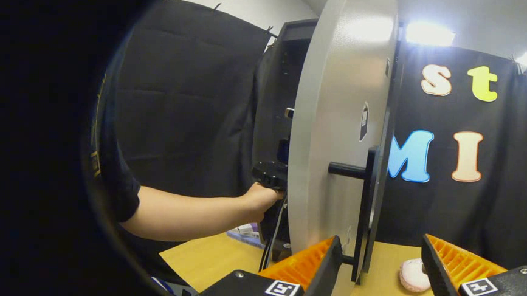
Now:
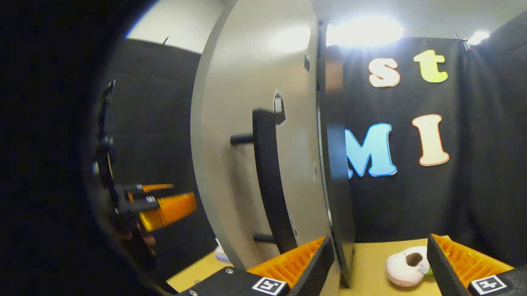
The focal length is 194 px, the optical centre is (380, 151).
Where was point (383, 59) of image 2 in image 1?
[438, 67]
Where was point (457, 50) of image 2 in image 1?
[510, 71]
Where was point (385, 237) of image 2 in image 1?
[402, 239]
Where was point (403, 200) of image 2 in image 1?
[426, 209]
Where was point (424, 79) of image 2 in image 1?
[474, 95]
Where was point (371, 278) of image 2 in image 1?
[381, 278]
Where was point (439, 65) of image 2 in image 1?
[490, 84]
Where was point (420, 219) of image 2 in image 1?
[439, 229]
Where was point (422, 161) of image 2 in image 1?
[454, 175]
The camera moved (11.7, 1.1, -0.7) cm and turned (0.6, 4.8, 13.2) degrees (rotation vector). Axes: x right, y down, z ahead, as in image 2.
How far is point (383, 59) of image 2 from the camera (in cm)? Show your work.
Same point in image 1: (438, 67)
Lens distortion: too large to triangulate
Depth ≈ 112.2 cm
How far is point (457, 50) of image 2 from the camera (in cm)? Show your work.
Same point in image 1: (510, 71)
Lens distortion: too large to triangulate
Depth ≈ 113.1 cm
